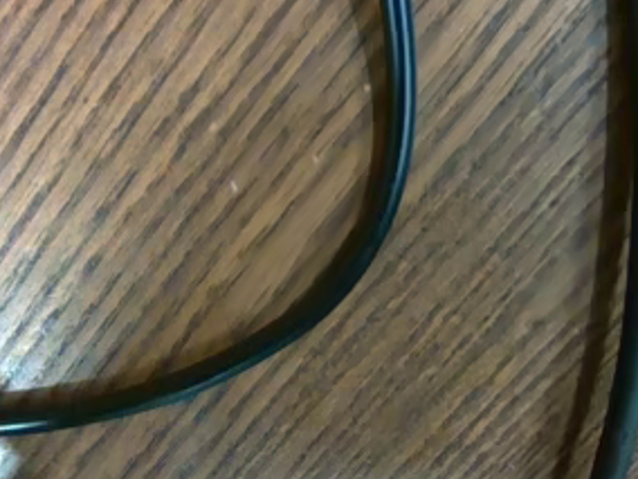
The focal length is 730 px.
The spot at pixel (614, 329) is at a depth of 0.088 metres.
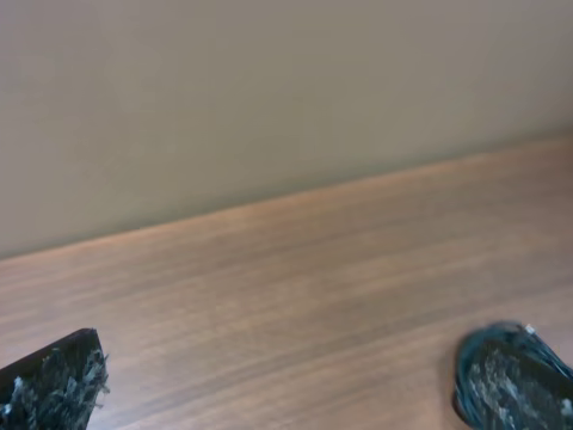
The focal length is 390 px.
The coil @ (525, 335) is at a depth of 0.365 metres.
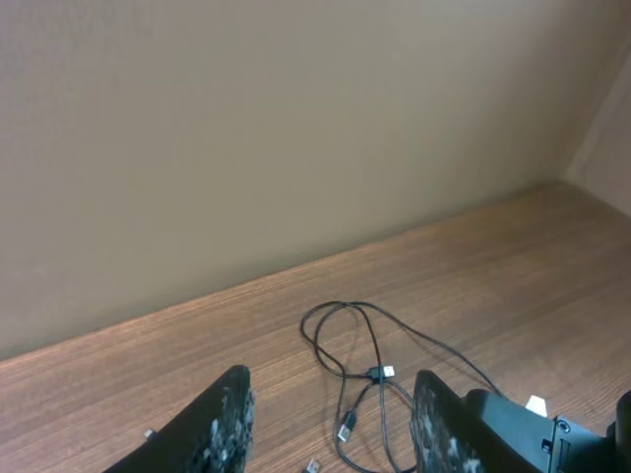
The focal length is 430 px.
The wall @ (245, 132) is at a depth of 0.490 metres.
